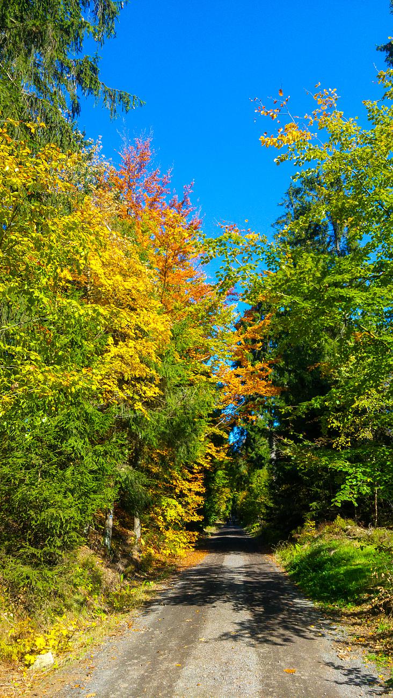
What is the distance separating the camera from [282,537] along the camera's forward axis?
66.3 feet

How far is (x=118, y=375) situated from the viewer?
11281 millimetres

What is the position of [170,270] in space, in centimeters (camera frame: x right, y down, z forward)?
(-103, -312, 1611)

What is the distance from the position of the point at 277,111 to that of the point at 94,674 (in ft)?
31.0

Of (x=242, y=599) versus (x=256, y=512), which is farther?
(x=256, y=512)

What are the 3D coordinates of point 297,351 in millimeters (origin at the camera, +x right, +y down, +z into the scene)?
(4895, 144, 19766)

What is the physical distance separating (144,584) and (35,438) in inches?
285

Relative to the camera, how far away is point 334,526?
15234 millimetres

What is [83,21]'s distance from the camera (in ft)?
36.2

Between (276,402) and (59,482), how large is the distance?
49.6 feet

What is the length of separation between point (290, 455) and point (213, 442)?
591 inches

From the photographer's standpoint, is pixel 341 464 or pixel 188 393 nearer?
pixel 341 464

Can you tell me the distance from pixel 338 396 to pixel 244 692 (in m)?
4.86

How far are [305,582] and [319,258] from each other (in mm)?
9203

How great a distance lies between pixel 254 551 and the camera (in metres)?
21.0

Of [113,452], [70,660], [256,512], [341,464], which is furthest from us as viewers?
[256,512]

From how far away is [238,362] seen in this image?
28.1m

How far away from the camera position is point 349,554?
11383mm

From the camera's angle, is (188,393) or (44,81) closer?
(44,81)

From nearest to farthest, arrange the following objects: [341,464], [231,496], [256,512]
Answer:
[341,464]
[256,512]
[231,496]

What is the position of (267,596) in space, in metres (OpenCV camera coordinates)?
(1.78, 6.19, 10.18)

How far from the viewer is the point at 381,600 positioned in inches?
311

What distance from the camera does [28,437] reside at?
6.62 m
